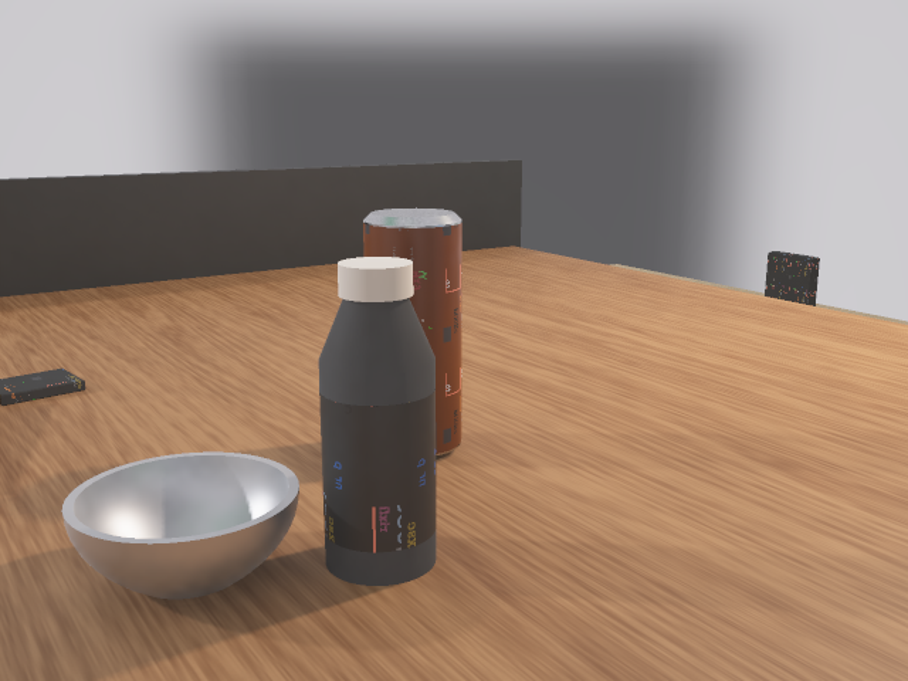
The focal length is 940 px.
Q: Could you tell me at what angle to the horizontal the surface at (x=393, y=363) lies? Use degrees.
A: 67 degrees
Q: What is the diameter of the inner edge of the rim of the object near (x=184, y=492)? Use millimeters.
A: 85 mm
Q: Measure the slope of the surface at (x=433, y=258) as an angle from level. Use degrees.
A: 90 degrees
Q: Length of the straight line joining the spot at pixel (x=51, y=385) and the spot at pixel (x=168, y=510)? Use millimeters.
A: 259 mm
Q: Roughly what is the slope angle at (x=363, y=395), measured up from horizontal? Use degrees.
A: 90 degrees
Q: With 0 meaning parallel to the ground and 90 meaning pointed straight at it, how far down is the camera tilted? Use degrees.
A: 14 degrees
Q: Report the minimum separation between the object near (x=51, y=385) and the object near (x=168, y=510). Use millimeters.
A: 243 mm
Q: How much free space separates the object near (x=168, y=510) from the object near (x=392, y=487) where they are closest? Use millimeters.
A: 10 mm
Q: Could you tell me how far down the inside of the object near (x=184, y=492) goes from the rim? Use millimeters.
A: 32 mm
